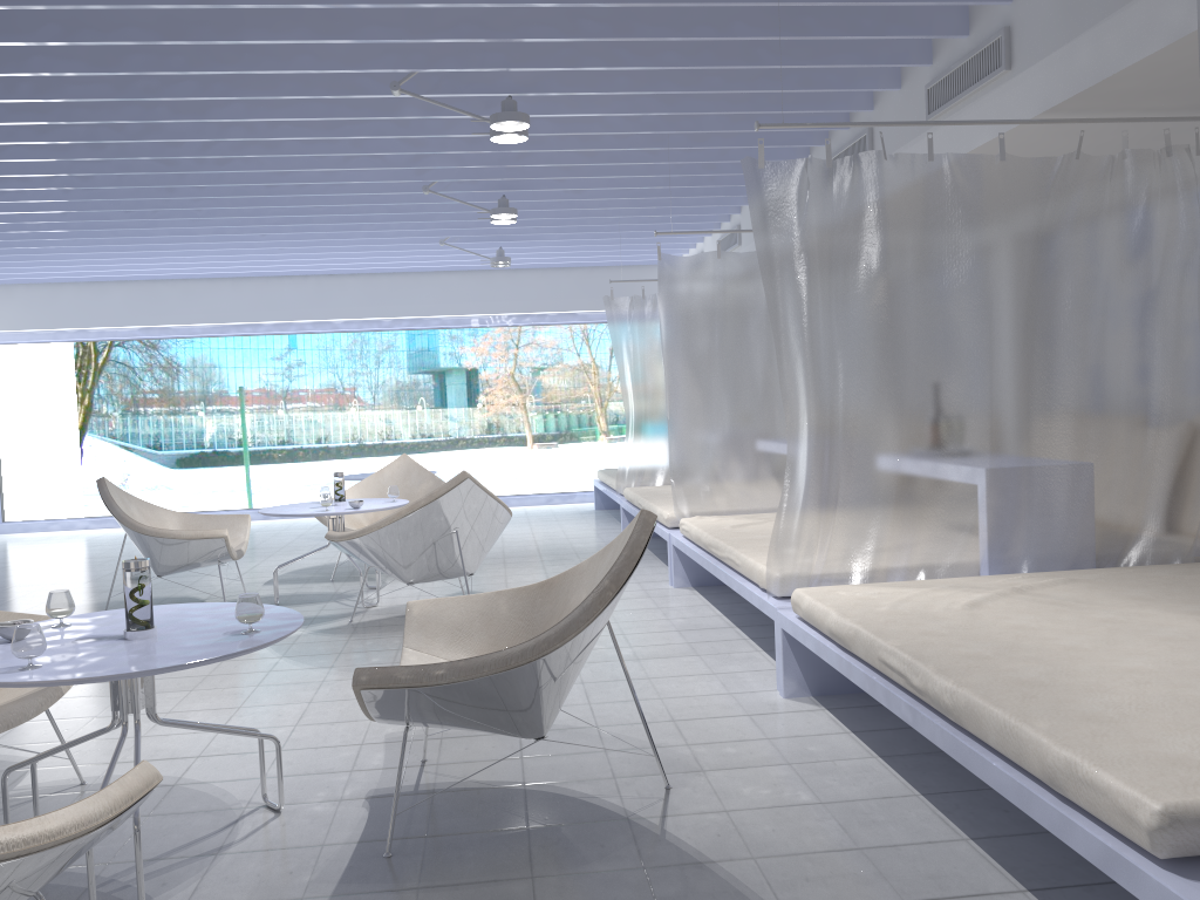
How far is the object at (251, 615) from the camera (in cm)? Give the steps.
Edge pixels: (250, 593), (250, 633)
Actual size: about 9.5 cm
Size in the image = 633 - 593 = 40 px
Focal length: about 1040 px
Depth = focal length * actual size / size in the image = 1040 * 9.5 / 40 = 247.0 cm
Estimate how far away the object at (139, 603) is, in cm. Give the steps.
Edge pixels: (135, 558), (140, 638)
Actual size: about 19.2 cm
Size in the image = sqrt((140 - 135)^2 + (638 - 558)^2) = 80 px
Depth = focal length * actual size / size in the image = 1040 * 19.2 / 80 = 249.6 cm
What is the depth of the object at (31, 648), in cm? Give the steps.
Edge pixels: (30, 621), (30, 668)
Actual size: about 10.1 cm
Size in the image = 668 - 621 = 47 px
Depth = focal length * actual size / size in the image = 1040 * 10.1 / 47 = 223.5 cm
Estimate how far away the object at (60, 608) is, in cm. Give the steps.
Edge pixels: (62, 589), (62, 627)
Actual size: about 9.6 cm
Size in the image = 627 - 589 = 38 px
Depth = focal length * actual size / size in the image = 1040 * 9.6 / 38 = 262.7 cm
